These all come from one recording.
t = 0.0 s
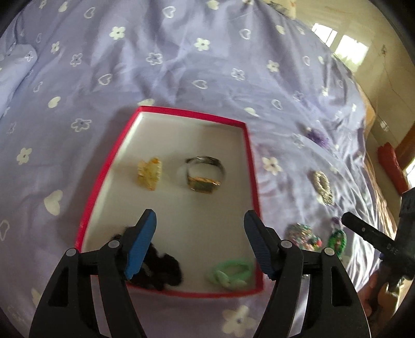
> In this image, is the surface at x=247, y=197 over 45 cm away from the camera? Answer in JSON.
{"answer": false}
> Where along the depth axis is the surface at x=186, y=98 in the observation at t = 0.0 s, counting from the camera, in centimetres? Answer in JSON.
{"answer_cm": 33}
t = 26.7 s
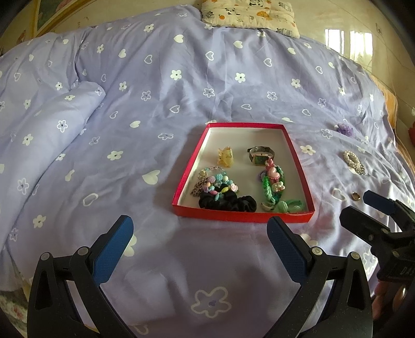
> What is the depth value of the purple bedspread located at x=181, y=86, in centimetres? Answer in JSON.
{"answer_cm": 52}
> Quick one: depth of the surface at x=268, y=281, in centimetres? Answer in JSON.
{"answer_cm": 13}
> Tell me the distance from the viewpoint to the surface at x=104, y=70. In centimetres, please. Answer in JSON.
{"answer_cm": 51}
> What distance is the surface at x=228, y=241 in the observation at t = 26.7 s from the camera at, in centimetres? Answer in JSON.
{"answer_cm": 19}
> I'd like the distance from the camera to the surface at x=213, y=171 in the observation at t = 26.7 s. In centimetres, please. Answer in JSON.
{"answer_cm": 31}
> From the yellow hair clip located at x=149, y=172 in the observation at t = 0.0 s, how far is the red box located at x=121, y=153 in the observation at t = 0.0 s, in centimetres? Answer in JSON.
{"answer_cm": 7}
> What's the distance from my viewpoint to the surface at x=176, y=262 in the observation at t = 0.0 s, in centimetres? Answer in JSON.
{"answer_cm": 15}
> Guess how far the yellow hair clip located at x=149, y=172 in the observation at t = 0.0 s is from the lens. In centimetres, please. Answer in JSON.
{"answer_cm": 20}
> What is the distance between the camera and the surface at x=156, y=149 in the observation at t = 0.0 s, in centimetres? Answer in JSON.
{"answer_cm": 26}
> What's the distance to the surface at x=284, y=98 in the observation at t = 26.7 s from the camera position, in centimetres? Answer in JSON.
{"answer_cm": 52}
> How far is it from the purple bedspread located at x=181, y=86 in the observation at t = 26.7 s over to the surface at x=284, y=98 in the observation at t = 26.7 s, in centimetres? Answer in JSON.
{"answer_cm": 40}
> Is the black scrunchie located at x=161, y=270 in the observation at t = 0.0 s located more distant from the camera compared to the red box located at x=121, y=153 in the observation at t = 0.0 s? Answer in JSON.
{"answer": false}
